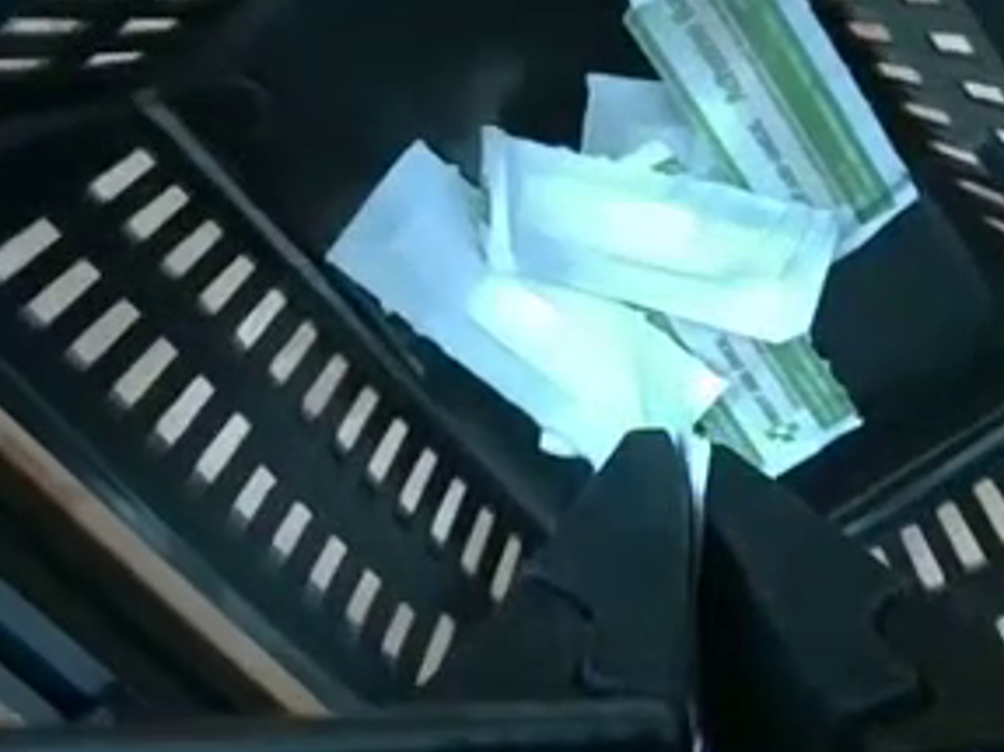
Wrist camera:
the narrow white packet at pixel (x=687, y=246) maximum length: 51 mm.
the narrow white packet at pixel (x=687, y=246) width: 19 mm.
